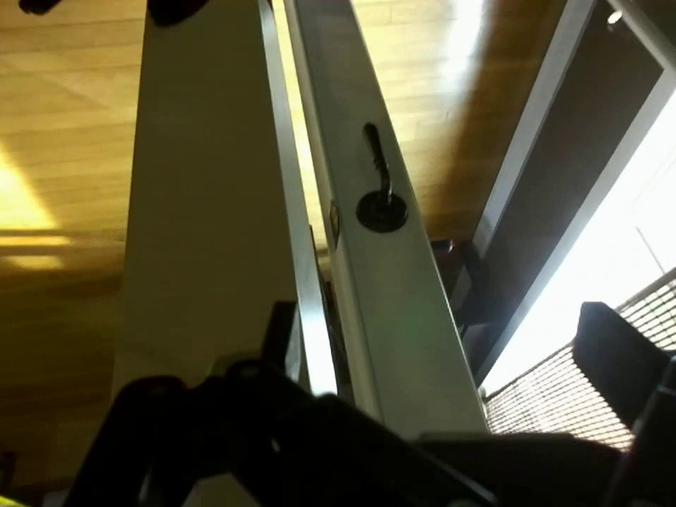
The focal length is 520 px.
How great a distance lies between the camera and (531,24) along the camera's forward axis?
1.515 metres

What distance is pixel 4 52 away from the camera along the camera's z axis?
4.367 feet

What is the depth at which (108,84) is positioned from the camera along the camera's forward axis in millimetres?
1424

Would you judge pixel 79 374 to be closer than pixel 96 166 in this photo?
No

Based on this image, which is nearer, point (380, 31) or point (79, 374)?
point (380, 31)

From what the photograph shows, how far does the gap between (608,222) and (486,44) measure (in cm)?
63.7

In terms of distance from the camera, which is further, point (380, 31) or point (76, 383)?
point (76, 383)

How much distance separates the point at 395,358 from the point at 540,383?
5.524 ft

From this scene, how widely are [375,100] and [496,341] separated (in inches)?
69.98

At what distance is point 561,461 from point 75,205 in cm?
191.5

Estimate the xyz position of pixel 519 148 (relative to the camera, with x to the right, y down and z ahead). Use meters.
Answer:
(0.645, -0.375, 1.834)

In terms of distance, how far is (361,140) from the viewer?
0.748 metres

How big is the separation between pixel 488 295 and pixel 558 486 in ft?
7.567

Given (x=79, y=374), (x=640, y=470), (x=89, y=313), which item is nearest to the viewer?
(x=640, y=470)

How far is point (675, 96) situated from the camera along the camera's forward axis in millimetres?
1160

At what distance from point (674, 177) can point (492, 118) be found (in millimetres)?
666

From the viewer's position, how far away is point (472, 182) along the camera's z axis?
2032 mm

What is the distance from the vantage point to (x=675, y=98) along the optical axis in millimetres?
1166

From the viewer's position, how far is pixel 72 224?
181.8 centimetres

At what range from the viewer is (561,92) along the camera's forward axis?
5.082 feet

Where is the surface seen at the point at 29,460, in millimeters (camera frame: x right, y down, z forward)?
(-2107, 1420, 3537)

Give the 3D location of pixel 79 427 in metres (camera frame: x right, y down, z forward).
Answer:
(-1.618, 1.089, 3.240)

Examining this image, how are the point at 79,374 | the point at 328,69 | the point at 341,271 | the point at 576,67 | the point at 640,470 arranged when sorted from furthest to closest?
the point at 79,374 > the point at 576,67 > the point at 328,69 > the point at 341,271 > the point at 640,470
